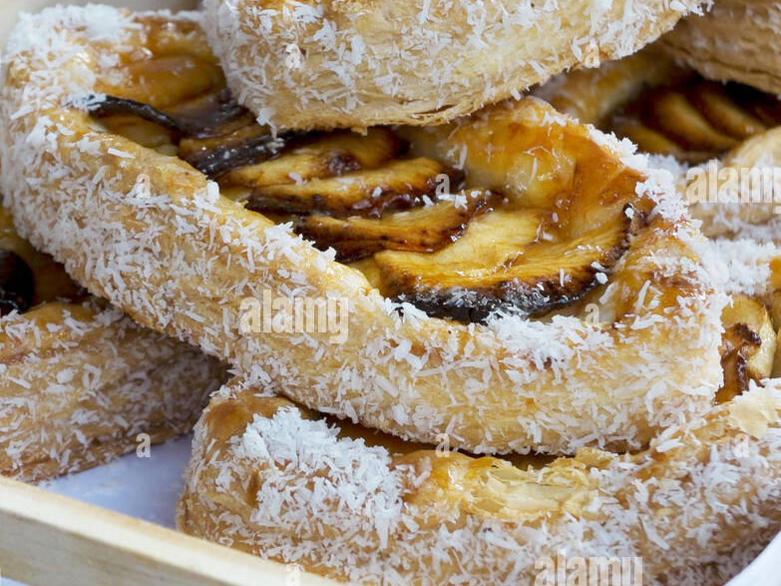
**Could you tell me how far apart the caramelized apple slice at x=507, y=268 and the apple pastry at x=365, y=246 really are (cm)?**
It comes to 2.3 cm.

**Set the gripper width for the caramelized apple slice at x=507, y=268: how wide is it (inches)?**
It's about 0.7 in across.

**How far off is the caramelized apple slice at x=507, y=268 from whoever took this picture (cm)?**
About 37.0 cm from the camera.

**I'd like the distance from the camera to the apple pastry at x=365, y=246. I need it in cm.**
It's roughly 37.4 cm from the lens.

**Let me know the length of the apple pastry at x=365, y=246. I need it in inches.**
Estimated 4.8 in.

